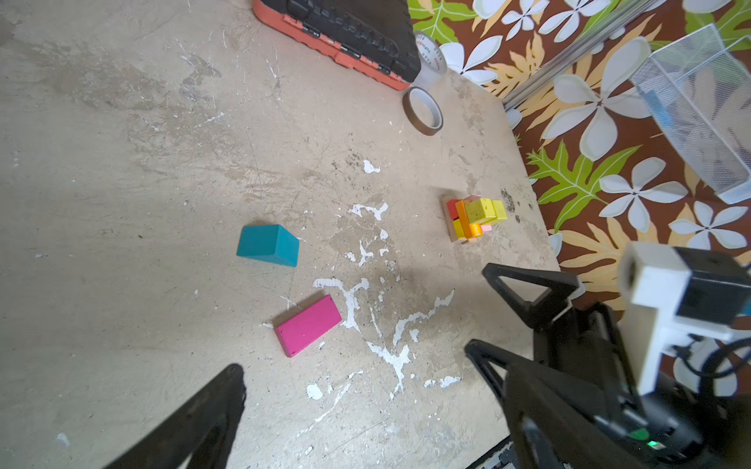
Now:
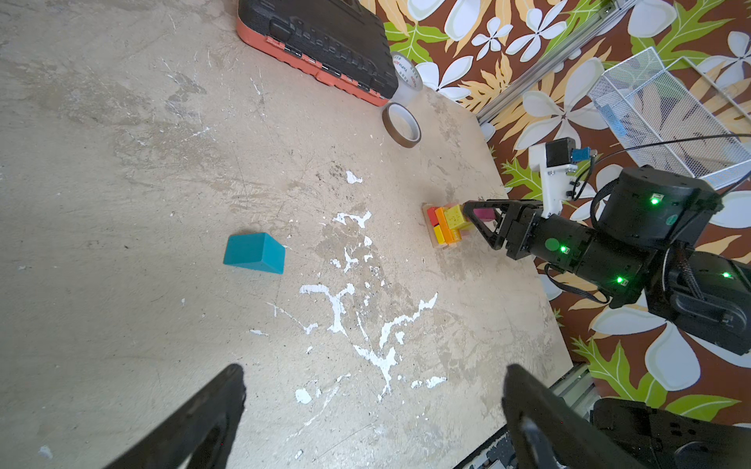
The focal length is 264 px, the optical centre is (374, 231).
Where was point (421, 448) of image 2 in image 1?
[432, 448]
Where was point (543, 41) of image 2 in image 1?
[582, 19]
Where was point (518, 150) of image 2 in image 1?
[545, 139]
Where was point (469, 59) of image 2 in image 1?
[498, 39]
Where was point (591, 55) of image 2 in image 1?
[637, 34]
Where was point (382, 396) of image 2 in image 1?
[394, 394]
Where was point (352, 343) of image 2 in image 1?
[365, 340]
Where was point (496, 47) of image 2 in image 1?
[529, 26]
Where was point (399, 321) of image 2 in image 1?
[414, 318]
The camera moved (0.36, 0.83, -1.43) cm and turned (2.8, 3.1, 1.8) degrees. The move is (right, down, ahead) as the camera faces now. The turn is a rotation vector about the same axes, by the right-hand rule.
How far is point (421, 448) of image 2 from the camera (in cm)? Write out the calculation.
Match in image 1: (432, 448)
Lens distortion: small, but non-square pixels can throw off triangulation
Estimated depth ≈ 31.1 cm
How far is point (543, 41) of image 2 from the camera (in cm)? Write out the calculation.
Match in image 1: (582, 19)
Lens distortion: small, but non-square pixels can throw off triangulation
Estimated depth ≈ 70.3 cm
